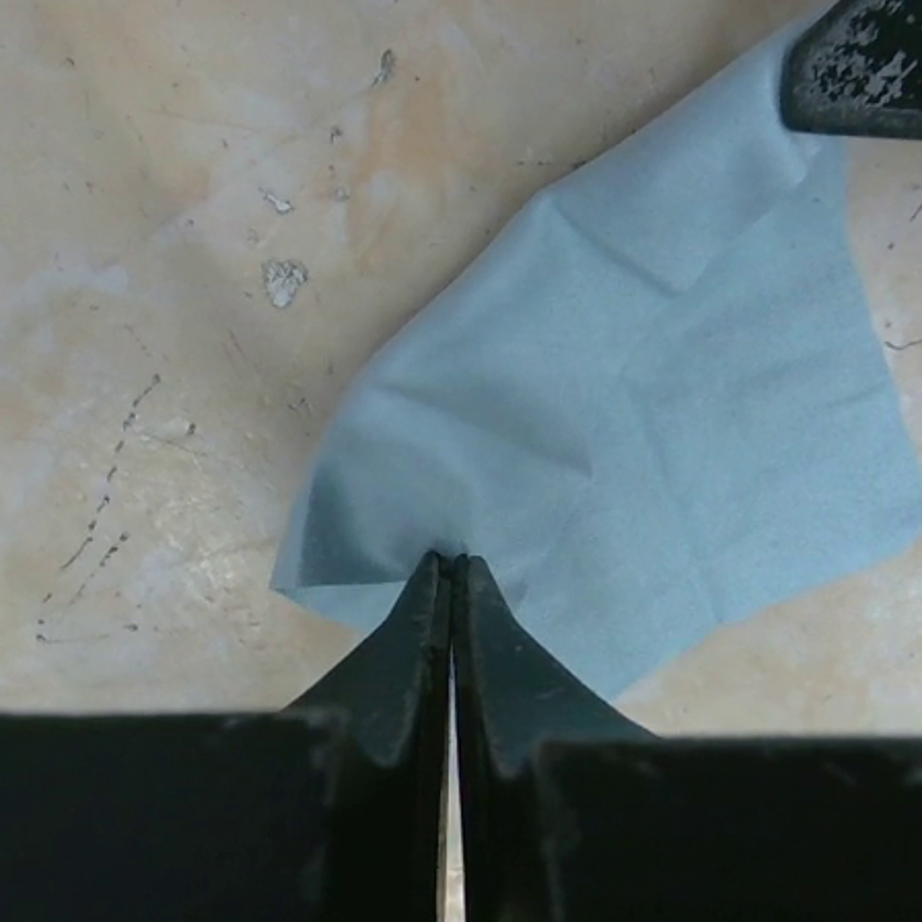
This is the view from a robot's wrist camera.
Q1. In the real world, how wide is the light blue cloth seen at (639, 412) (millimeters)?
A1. around 132mm

